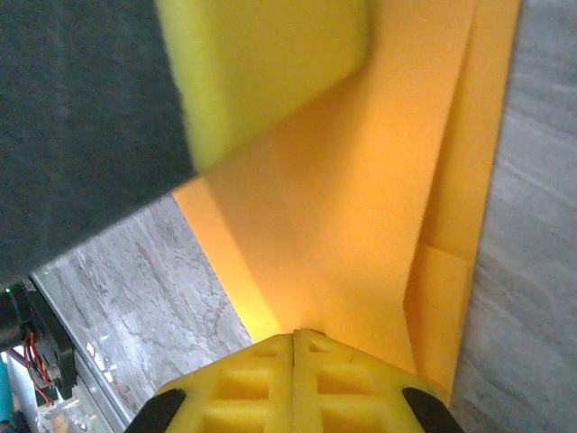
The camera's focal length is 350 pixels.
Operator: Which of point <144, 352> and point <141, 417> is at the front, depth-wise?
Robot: Pretty sure it's point <141, 417>.
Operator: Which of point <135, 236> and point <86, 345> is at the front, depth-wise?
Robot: Pretty sure it's point <135, 236>.
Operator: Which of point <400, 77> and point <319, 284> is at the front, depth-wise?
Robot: Pretty sure it's point <400, 77>.
